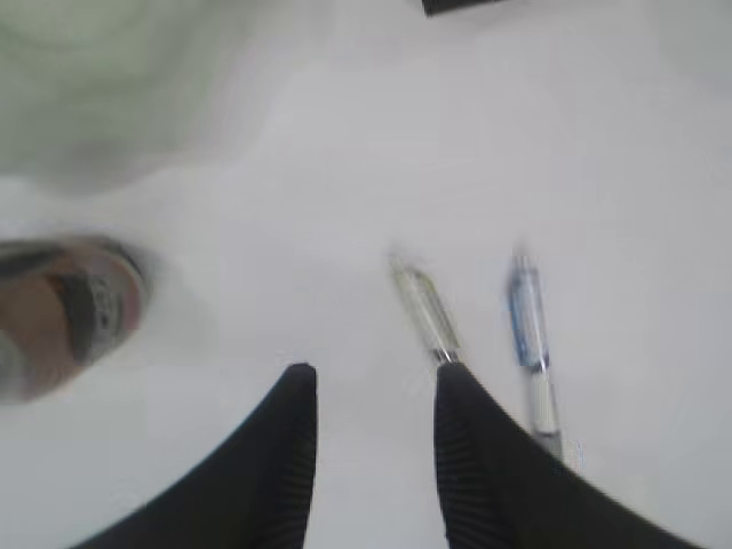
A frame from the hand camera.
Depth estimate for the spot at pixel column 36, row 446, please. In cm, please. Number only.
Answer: 26.1
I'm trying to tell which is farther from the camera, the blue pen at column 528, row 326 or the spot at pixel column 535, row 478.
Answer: blue pen at column 528, row 326
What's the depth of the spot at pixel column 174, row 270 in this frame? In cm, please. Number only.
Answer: 26.4
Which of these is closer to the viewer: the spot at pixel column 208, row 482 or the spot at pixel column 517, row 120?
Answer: spot at pixel column 208, row 482
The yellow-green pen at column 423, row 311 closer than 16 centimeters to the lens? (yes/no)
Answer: No
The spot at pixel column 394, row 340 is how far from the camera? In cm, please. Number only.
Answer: 27.9
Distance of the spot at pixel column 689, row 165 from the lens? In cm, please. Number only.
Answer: 29.2
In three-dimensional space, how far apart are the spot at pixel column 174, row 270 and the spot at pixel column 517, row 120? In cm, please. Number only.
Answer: 18.1
